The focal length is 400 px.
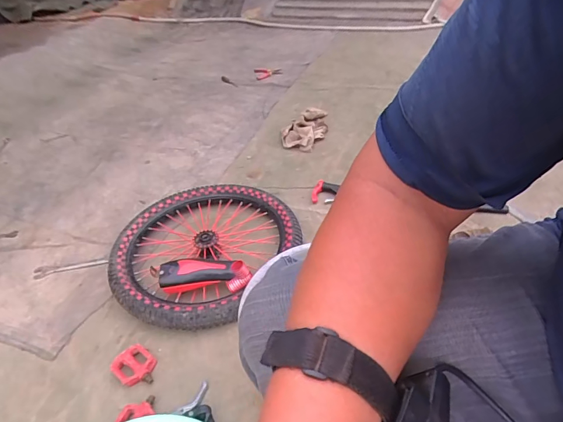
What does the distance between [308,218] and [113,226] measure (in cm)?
60.7

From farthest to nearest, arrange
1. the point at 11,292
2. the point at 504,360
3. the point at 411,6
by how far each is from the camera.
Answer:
the point at 411,6
the point at 11,292
the point at 504,360

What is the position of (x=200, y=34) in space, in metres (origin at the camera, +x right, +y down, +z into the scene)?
(-0.447, -0.975, 2.202)

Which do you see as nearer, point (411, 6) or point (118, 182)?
point (118, 182)

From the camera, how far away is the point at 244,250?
3.404 feet

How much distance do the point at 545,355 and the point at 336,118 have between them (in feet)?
4.084

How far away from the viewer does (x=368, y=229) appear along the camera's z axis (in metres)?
0.246

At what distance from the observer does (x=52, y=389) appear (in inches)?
32.73

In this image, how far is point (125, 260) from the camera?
1028 mm

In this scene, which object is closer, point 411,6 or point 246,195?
point 246,195

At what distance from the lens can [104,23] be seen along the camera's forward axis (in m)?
2.381

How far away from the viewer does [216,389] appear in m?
0.784

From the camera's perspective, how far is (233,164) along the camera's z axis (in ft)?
4.458

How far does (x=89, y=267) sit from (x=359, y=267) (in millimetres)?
1028

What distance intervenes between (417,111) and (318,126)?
1212mm

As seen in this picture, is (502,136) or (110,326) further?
(110,326)

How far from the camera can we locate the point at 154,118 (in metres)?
1.751

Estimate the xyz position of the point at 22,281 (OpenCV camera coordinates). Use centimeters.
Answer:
(-68.6, 18.8, 107.3)

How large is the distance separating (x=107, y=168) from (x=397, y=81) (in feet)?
3.787

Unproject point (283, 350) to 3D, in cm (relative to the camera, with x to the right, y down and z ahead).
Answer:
(0.1, 8.0, 22.7)

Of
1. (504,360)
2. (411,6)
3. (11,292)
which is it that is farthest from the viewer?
(411,6)

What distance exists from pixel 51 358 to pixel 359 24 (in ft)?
6.260

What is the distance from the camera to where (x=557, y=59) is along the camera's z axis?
0.587 feet
